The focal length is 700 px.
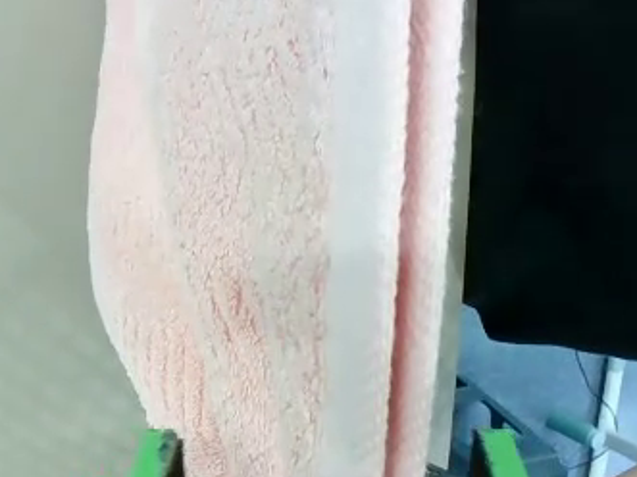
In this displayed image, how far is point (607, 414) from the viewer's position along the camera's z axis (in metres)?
1.954

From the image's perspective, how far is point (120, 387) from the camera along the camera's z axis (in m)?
0.527

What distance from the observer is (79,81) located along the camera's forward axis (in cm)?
49.1

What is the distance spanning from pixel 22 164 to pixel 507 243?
40.4cm

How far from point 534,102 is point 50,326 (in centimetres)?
42.2

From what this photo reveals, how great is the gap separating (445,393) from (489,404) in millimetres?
1061

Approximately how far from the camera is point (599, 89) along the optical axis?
0.482 meters

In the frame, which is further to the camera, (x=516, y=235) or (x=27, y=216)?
(x=516, y=235)

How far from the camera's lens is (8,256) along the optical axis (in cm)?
48.4

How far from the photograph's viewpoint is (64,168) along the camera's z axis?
49.4 cm

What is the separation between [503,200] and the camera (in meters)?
0.594

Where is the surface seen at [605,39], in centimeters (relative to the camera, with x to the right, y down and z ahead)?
(21.3, -15.0, 47.6)

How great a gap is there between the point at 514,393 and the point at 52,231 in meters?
1.609

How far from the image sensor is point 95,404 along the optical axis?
521 millimetres

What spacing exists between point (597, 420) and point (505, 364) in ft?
1.464

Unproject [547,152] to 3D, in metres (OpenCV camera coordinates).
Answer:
(0.184, -0.070, 0.539)

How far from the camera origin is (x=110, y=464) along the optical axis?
529 mm

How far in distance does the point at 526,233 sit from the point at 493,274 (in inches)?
2.46

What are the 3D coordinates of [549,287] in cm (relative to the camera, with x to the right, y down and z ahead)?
(19.3, 3.9, 56.0)
